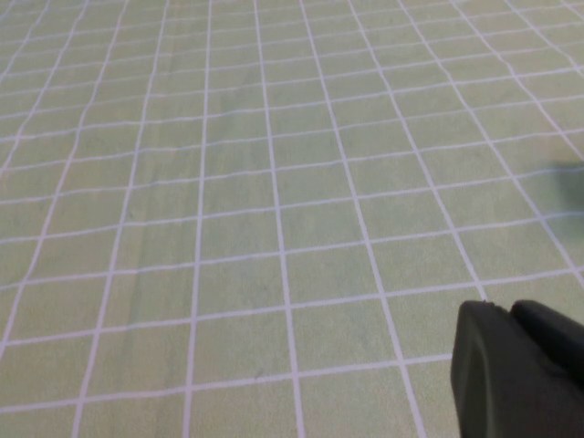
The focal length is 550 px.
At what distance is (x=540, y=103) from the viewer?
38.5cm

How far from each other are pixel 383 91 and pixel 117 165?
20.4 centimetres

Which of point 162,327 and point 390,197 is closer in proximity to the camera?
point 162,327

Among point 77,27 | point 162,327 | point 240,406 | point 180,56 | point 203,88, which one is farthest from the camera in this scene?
point 77,27

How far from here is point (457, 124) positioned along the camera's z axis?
1.235 feet

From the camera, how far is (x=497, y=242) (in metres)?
0.29

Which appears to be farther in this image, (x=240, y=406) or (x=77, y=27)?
(x=77, y=27)

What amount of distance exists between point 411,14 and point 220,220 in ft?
1.04

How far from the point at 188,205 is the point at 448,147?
171 mm

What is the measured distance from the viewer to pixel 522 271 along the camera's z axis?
0.27 m

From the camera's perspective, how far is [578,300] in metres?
0.26

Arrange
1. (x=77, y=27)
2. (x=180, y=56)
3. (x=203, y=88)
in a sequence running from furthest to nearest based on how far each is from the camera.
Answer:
(x=77, y=27)
(x=180, y=56)
(x=203, y=88)

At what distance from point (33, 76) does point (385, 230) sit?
1.222 ft

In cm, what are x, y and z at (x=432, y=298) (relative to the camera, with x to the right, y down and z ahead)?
(6.9, 3.5, 26.8)

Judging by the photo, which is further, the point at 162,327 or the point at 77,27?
the point at 77,27

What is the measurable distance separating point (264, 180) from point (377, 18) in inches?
10.12

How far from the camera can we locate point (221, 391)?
0.24 m

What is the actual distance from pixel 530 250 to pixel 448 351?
0.08 meters

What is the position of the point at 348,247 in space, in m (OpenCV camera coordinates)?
(0.032, 0.012, 0.300)

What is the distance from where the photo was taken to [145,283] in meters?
0.30

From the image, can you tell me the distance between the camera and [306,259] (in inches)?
11.70

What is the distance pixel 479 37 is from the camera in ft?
1.54

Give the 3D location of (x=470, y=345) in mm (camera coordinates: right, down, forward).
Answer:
(33, 22, 102)
